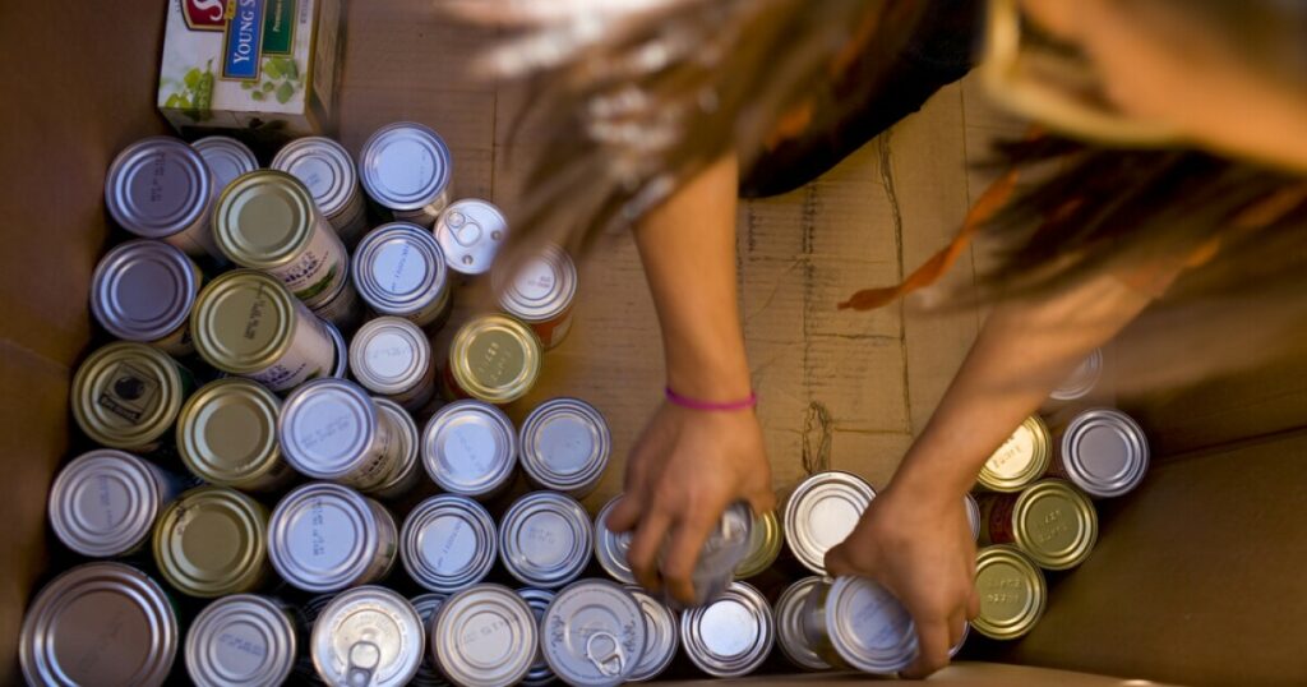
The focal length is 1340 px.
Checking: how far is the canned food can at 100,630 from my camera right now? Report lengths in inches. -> 33.8 inches
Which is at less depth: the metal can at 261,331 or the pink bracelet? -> the pink bracelet
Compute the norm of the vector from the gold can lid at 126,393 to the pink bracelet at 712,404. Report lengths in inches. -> 16.1 inches
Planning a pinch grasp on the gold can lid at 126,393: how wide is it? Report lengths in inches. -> 3.1 inches
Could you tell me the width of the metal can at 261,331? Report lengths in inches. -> 2.6 inches
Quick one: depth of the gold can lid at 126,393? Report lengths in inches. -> 35.6 inches
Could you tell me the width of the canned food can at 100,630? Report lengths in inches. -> 4.0 inches
